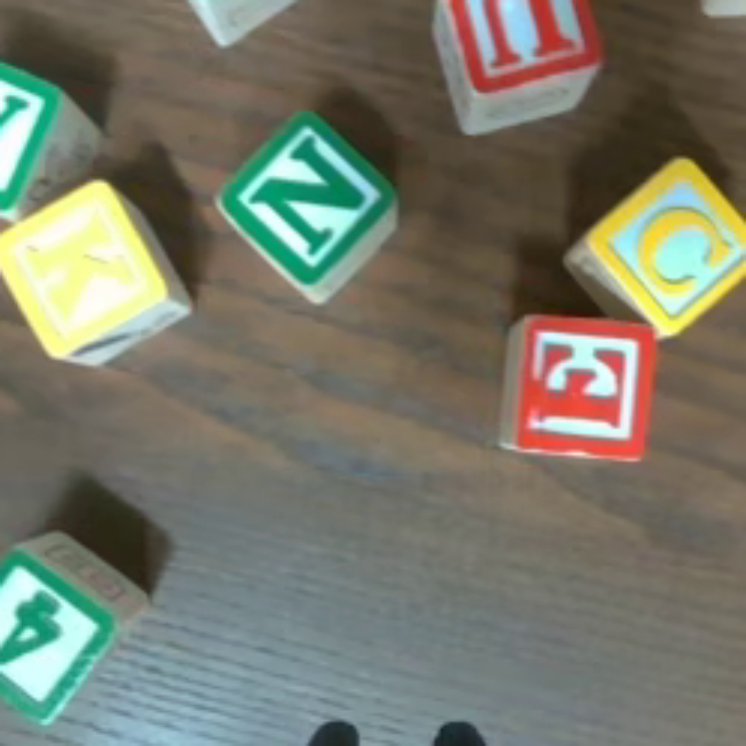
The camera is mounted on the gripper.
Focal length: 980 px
What would you say the width of the red-edged block at column 576, row 402 is, in m? Tell me briefly.
roughly 0.031 metres

